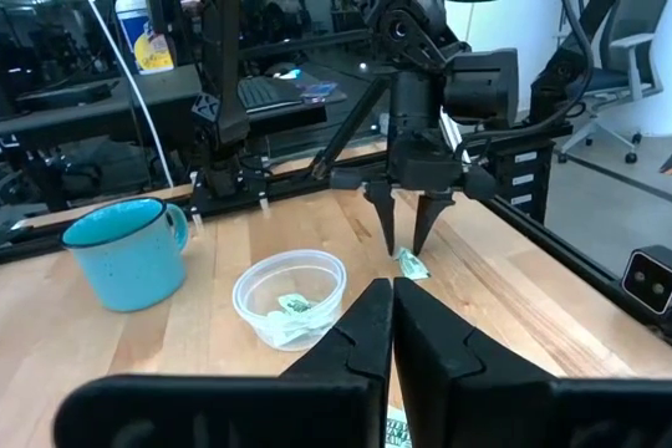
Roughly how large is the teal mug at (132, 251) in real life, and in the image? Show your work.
True span ~ 13.9 cm
Edge pixels: (88, 281), (185, 216)
Apparent span = sqrt((185 - 88)**2 + (281 - 216)**2) = 117 px
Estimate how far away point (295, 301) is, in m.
0.41
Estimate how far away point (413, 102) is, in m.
0.41
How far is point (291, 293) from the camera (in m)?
0.42
